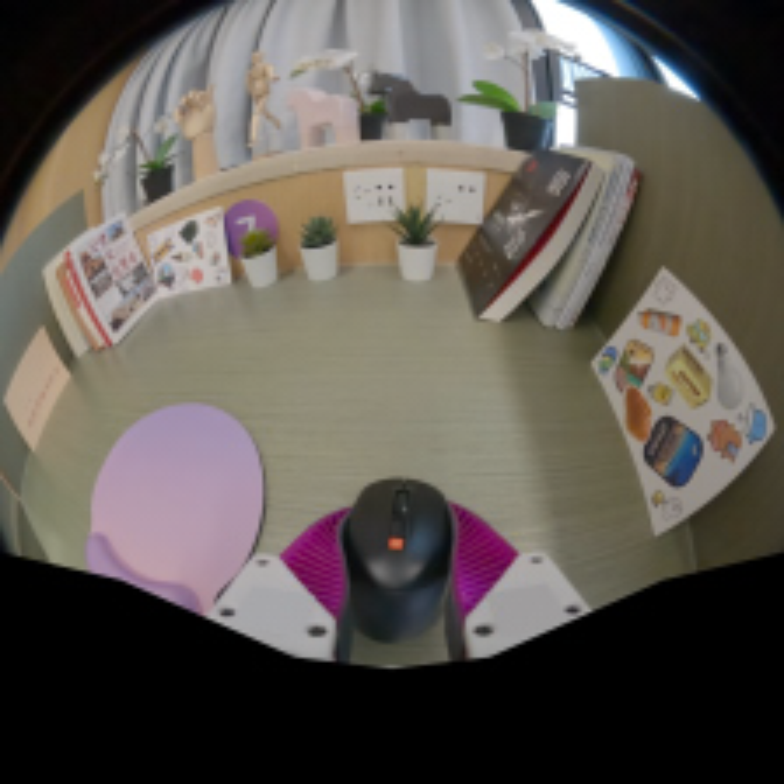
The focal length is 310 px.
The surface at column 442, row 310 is 0.000 m above the table.
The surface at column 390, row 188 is 0.133 m above the table.
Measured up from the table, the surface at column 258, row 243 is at 0.073 m.
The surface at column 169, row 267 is 0.060 m above the table.
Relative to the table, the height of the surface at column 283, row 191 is 0.147 m.
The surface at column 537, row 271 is 0.076 m above the table.
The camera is 0.205 m above the table.
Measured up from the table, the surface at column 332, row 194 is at 0.129 m.
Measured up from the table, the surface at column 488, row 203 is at 0.114 m.
